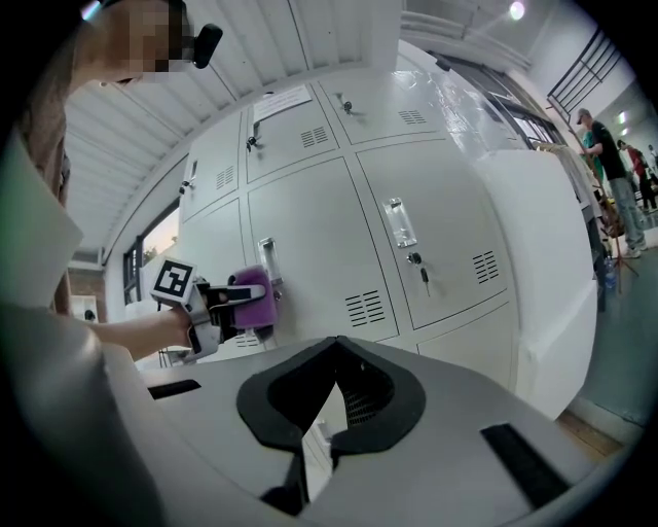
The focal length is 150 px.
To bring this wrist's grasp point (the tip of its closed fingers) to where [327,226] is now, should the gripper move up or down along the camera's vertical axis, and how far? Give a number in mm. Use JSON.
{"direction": "up", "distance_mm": 126}

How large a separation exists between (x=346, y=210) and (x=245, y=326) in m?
0.30

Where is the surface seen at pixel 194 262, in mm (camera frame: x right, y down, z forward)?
(-399, 2, 358)

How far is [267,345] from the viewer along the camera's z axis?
1.020ft

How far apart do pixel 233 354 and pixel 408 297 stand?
0.43 m

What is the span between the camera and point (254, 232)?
342mm

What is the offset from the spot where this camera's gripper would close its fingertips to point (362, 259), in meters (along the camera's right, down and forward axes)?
(0.062, -0.057, 0.195)

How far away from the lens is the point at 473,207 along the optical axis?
0.907 feet

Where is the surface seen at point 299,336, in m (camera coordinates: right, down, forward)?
(-0.072, 0.155, 0.304)

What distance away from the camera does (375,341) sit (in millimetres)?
283

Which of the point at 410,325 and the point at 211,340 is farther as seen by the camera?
the point at 410,325

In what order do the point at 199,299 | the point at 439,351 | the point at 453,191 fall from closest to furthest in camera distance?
the point at 199,299 → the point at 439,351 → the point at 453,191

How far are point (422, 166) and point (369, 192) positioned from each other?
0.15 meters

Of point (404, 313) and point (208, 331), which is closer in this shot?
point (208, 331)

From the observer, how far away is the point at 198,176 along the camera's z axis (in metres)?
0.40

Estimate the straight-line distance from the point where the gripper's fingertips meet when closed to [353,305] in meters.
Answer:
0.20

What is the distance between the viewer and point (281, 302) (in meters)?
0.32

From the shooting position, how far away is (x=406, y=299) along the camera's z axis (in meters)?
0.28

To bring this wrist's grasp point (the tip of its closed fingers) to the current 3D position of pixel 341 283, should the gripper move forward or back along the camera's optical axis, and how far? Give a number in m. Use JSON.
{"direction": "forward", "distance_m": 0.197}

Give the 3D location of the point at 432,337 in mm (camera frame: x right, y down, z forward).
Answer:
(198, 152, 267)

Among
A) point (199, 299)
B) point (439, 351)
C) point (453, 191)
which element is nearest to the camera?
point (199, 299)

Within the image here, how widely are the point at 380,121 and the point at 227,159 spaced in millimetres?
475

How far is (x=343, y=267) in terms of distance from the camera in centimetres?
30.6

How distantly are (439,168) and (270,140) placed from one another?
1.520 ft

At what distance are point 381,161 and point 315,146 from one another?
0.572 feet

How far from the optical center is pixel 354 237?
1.013 feet

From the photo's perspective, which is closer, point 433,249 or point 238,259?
point 433,249
